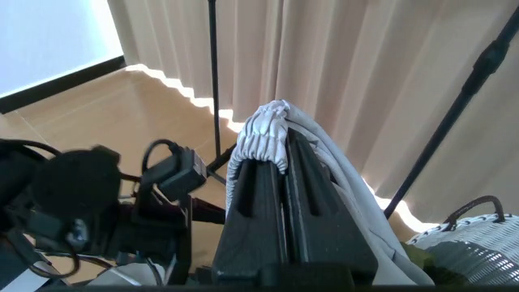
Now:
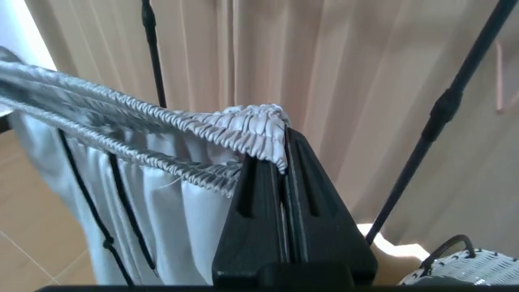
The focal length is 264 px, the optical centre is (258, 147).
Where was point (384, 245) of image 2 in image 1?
[410, 220]
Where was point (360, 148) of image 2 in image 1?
[398, 119]
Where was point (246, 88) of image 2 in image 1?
[291, 54]
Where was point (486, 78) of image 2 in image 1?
out of view
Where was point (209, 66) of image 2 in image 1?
[258, 31]
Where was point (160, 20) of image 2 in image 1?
out of view
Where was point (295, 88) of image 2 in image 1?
[339, 54]
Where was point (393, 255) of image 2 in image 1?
[419, 230]
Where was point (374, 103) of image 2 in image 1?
[418, 72]
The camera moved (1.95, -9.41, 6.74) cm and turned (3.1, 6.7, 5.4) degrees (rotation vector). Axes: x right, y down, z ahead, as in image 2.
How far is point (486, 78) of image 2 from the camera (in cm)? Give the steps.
Same point in image 1: out of view, so can't triangulate
Depth by eye ≈ 63.3 cm
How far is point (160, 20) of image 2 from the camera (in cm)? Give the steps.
Same point in image 1: out of view, so can't triangulate
Depth by eye ≈ 94.9 cm
